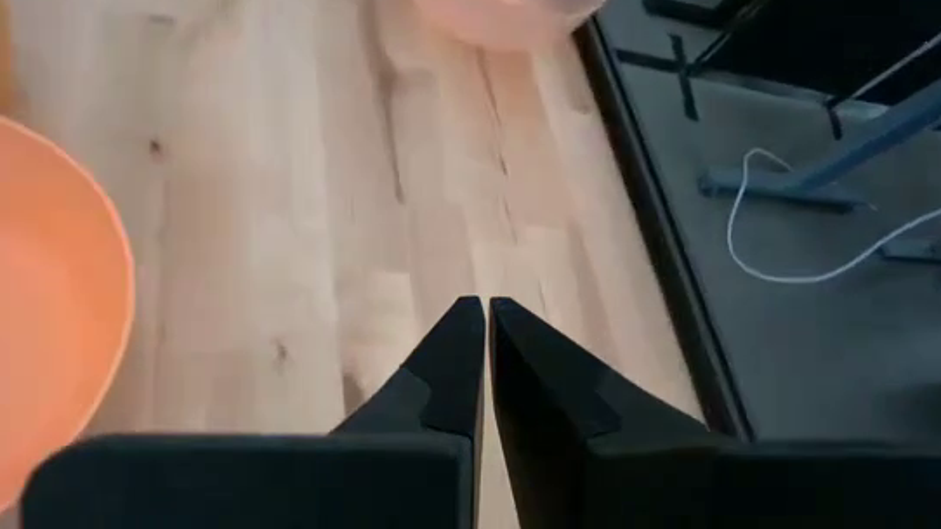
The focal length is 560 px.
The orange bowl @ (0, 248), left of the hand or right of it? To grasp the orange bowl @ (0, 248), the jaws have to slide left.
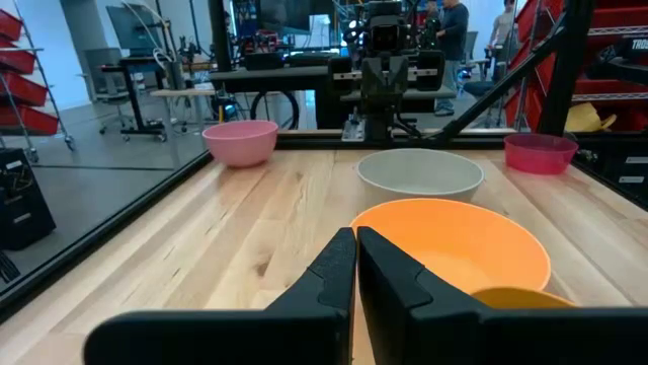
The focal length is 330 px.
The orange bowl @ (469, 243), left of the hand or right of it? To grasp the orange bowl @ (469, 243), the jaws have to slide right.
